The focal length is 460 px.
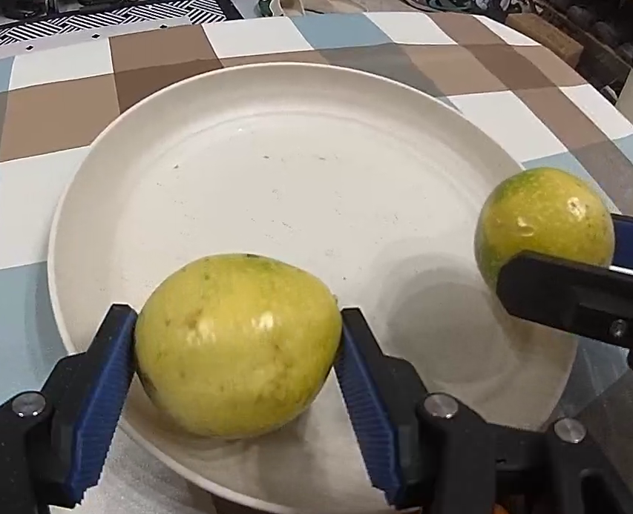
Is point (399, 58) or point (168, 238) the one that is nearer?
point (168, 238)

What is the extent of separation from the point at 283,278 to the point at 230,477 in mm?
54

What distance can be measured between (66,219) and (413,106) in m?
0.168

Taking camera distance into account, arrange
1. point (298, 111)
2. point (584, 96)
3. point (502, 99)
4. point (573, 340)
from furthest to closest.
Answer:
point (584, 96) → point (502, 99) → point (298, 111) → point (573, 340)

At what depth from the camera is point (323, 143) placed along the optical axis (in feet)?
0.706

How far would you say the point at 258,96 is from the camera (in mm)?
209

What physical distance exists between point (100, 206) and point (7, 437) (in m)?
0.111

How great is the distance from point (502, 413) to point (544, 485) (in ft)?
0.244

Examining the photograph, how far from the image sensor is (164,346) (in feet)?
0.311

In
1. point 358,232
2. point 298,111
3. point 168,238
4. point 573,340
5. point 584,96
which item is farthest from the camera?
point 584,96

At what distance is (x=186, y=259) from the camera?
163mm

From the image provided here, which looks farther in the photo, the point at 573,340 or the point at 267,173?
the point at 267,173

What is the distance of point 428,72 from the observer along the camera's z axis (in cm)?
28.6

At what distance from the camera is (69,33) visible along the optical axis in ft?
3.375

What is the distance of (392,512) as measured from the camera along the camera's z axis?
10.3 cm

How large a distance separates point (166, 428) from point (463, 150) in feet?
0.581

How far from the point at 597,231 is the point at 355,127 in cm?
13.3

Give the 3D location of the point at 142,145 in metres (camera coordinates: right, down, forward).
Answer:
(-0.072, -0.046, 0.176)

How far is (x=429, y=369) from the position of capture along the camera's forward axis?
0.156 m

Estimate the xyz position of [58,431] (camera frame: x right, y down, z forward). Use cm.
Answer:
(-4.4, 3.3, 6.8)

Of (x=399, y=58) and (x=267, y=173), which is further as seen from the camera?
(x=399, y=58)

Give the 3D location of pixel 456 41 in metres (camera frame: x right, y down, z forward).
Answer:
(0.120, -0.168, 0.328)

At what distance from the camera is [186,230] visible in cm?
17.1
